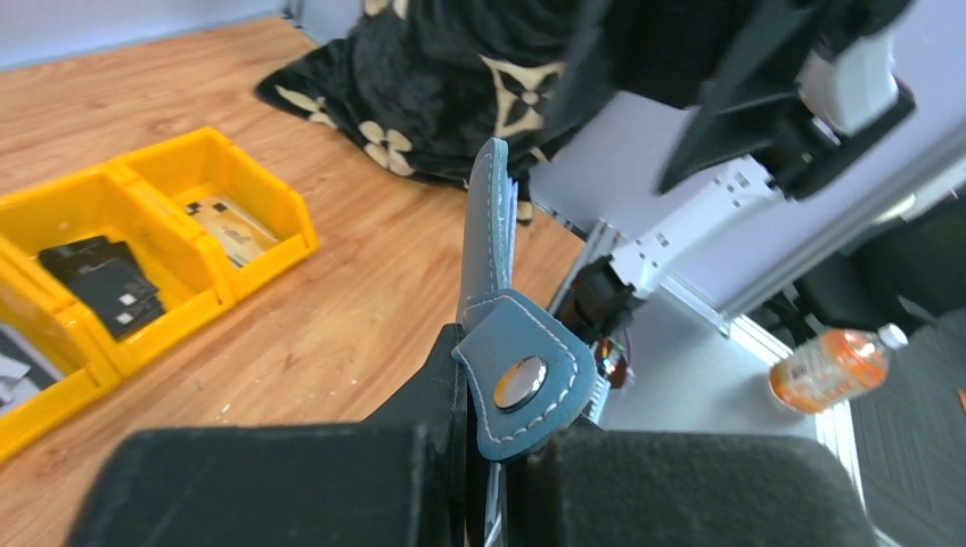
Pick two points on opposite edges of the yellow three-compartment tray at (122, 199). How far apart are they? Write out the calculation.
Physical span ≈ 18.7 cm
Edge pixels: (53, 181), (164, 350)
Apparent span = √((164 − 53)² + (350 − 181)²) = 202 px
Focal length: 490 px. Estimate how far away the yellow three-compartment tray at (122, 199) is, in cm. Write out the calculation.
Depth = focal length × physical span ÷ apparent span = 490 × 18.7 ÷ 202 = 45.4 cm
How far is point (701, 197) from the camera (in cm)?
55.1
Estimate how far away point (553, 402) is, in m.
0.071
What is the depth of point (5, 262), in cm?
38.9
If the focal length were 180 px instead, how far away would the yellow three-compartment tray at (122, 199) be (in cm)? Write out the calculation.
Depth = focal length × physical span ÷ apparent span = 180 × 18.7 ÷ 202 = 16.7 cm
